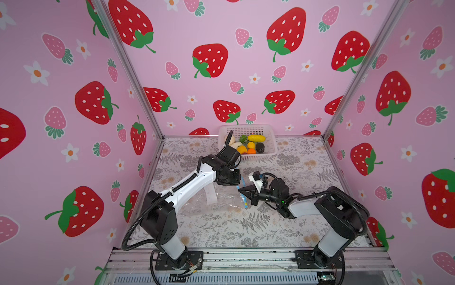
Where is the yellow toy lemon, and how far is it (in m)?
(251, 145), 1.133 m
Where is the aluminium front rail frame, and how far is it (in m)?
(370, 265), 0.742 m
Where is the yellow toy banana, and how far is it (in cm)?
(254, 138), 116.8 cm
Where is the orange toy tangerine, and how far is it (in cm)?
(251, 150), 111.0 cm
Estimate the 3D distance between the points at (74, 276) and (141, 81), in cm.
89.6
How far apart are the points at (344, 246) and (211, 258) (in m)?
0.534
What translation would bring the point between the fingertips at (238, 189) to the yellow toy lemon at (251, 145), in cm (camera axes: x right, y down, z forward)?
8.9, -22.7, 30.0
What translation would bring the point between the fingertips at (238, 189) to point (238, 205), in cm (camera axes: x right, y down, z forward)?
0.2, 7.5, 0.7
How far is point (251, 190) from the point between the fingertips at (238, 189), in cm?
7.9
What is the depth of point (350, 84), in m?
0.972
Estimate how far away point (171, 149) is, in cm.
116.9
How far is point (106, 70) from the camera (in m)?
0.755
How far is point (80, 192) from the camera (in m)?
0.628
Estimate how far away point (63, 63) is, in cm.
56.3
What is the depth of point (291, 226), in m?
0.851
